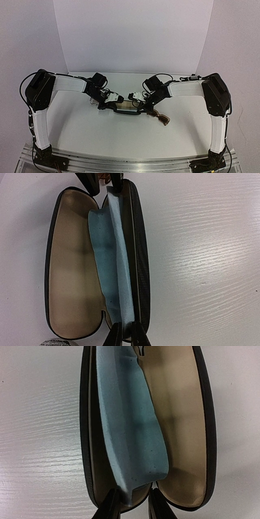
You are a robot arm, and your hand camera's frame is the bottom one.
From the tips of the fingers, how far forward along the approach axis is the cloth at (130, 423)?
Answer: 1.5 inches forward.
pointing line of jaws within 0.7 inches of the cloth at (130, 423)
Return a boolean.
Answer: False
